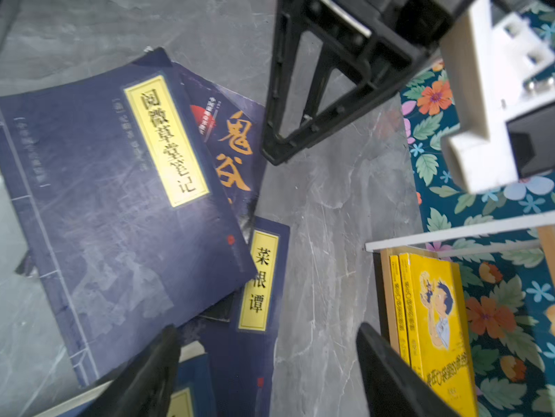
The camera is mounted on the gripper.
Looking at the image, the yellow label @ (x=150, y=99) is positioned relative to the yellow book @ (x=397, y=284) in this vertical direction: up.
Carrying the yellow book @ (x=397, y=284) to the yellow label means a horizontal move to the left in the frame.
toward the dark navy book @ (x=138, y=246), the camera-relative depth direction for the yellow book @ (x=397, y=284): closer
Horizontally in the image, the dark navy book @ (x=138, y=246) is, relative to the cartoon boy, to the left.
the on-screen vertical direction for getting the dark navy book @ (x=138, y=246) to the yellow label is up
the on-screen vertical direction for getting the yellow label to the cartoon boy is down
